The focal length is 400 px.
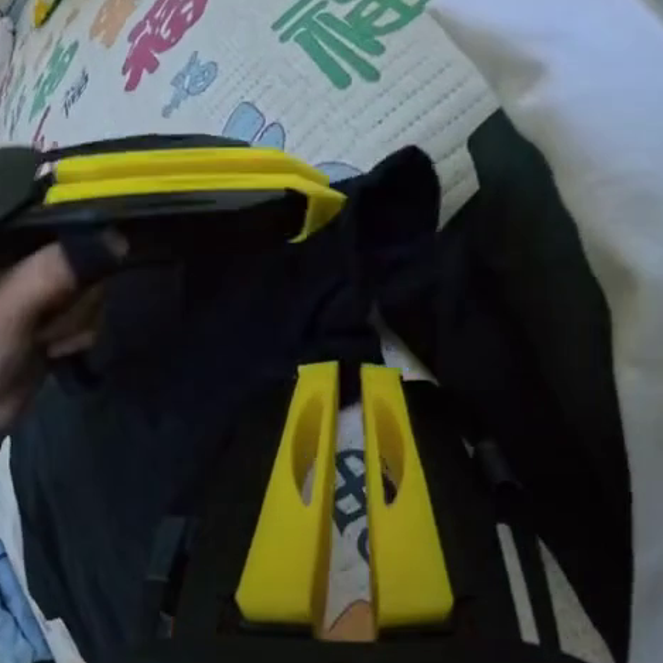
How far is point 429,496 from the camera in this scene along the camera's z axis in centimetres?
7.4

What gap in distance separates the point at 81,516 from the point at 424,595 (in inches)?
16.44

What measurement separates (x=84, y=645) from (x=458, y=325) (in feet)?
1.93

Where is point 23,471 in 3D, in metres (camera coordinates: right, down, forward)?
(-0.406, 0.168, 0.407)

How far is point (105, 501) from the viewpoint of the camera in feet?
1.01

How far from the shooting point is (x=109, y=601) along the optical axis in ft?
1.04

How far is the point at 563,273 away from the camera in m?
0.11

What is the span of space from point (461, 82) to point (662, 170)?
0.14 metres

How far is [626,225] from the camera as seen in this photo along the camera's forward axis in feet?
0.23

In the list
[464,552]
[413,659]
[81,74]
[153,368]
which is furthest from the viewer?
[81,74]

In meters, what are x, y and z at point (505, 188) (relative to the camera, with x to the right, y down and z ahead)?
(0.057, -0.049, 0.122)

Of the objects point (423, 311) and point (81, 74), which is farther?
point (81, 74)

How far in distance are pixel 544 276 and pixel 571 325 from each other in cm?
1.8

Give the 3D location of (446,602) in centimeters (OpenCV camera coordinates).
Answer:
(1.9, 4.4, 5.4)

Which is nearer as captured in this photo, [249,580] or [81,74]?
[249,580]

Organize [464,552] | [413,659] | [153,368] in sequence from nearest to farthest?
[413,659] → [464,552] → [153,368]

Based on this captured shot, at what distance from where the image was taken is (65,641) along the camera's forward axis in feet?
1.59

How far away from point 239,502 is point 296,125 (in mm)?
213

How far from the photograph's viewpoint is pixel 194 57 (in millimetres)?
279

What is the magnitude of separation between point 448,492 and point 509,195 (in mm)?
98

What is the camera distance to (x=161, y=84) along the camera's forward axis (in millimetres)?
298

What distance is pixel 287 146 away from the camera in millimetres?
220

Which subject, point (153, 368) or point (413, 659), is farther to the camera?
point (153, 368)
